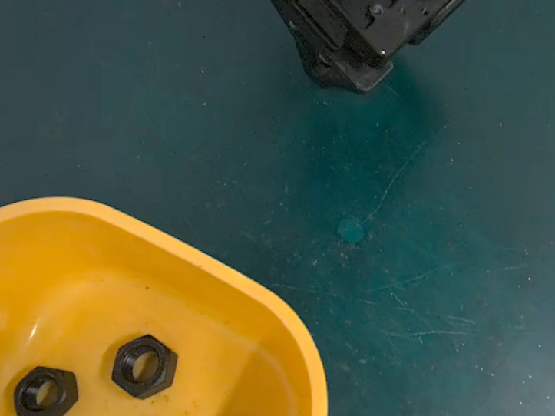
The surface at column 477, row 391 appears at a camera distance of 243 mm.
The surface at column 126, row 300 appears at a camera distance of 282 mm.
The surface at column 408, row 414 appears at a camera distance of 244 mm.
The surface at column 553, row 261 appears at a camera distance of 259 mm.
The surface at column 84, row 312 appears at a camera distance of 283 mm.
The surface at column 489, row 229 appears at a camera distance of 271 mm.
